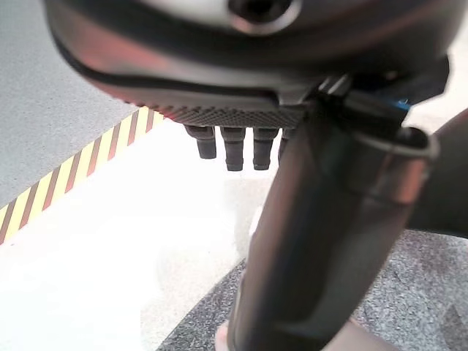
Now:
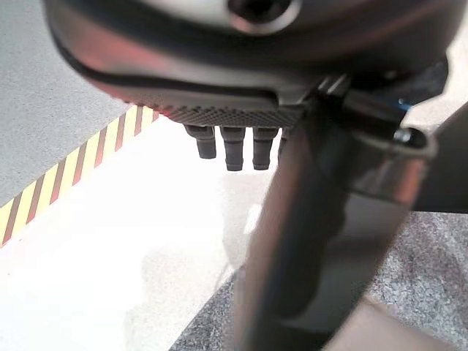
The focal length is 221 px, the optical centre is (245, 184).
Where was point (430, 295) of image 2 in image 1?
[413, 313]
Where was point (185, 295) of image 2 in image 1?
[167, 305]
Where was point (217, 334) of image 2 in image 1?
[197, 345]
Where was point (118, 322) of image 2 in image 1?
[101, 330]
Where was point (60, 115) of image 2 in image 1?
[57, 124]
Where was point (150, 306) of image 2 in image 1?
[132, 315]
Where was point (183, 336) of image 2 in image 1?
[164, 345]
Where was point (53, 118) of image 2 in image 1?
[51, 127]
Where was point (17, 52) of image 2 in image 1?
[20, 62]
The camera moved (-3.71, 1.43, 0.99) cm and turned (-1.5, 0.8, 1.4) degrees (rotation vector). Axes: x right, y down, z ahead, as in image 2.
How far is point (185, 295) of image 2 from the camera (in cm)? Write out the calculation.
In image 1: (167, 305)
Lens distortion: small
Corrected for the turn = (167, 305) rotated by (1.5, -0.8, -1.4) degrees = (168, 300)
Shift in x = 168 − 185 = -17 px
Pixels from centre = 168 − 245 = -77 px
Depth = (focal length × move right − pixels from centre × move ahead) / shift = (221 × (-3.71) − (-77) × 0.99) / (-17) = (-819.91 − (-76.23)) / (-17) = -743.68 / (-17) = 43.7 cm
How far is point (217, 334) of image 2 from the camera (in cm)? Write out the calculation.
In image 1: (197, 345)
Lens distortion: small
Corrected for the turn = (197, 345) rotated by (1.5, -0.8, -1.4) degrees = (199, 338)
Shift in x = 199 − 217 = -18 px
Pixels from centre = 199 − 245 = -46 px
Depth = (focal length × move right − pixels from centre × move ahead) / shift = (221 × (-3.71) − (-46) × 0.99) / (-18) = (-819.91 − (-45.54)) / (-18) = -774.37 / (-18) = 43.0 cm
